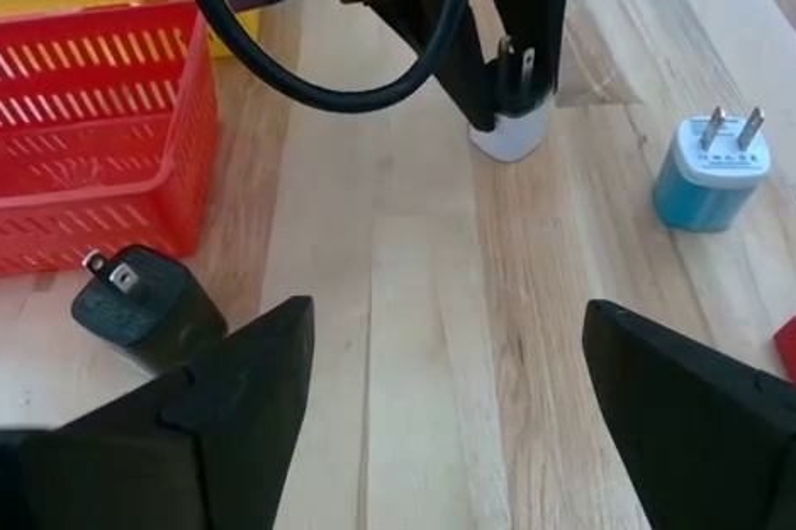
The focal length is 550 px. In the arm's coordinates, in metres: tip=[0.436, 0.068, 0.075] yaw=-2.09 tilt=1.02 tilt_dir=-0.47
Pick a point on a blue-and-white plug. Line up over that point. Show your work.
Blue-and-white plug: pixel (717, 163)
Going straight down, the gripper lands at: (457, 451)
Offset right in the picture ≈ 0.097 m
Offset up in the picture ≈ 0.086 m
Picture right, in the arm's axes = (cos(yaw), sin(yaw)) = (cos(-2.09), sin(-2.09)) = (-0.496, -0.868)
Picture up, in the arm's axes = (-sin(yaw), cos(yaw)) = (0.868, -0.496)
Move = offset right · picture right + offset up · picture up = 0.097 · (-0.496, -0.868) + 0.086 · (0.868, -0.496) = (0.027, -0.127) m
New position = tip + move = (0.436, 0.068) + (0.027, -0.127) = (0.463, -0.059) m
Length of the move = √(0.027² + (-0.127)²) = 0.130 m
Lined up already (within 0.02 m)? 0.130 ≥ 0.02, so no
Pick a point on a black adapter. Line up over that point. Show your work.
Black adapter: pixel (145, 306)
Going straight down, the gripper lands at: (457, 451)
Offset right in the picture ≈ -0.096 m
Offset up in the picture ≈ 0.034 m
Picture right, in the arm's axes = (cos(yaw), sin(yaw)) = (cos(-2.09), sin(-2.09)) = (-0.496, -0.868)
Picture up, in the arm's axes = (-sin(yaw), cos(yaw)) = (0.868, -0.496)
Move = offset right · picture right + offset up · picture up = -0.096 · (-0.496, -0.868) + 0.034 · (0.868, -0.496) = (0.077, 0.066) m
New position = tip + move = (0.436, 0.068) + (0.077, 0.066) = (0.513, 0.134) m
Length of the move = √(0.077² + 0.066²) = 0.101 m
Lined up already (within 0.02 m)? 0.101 ≥ 0.02, so no
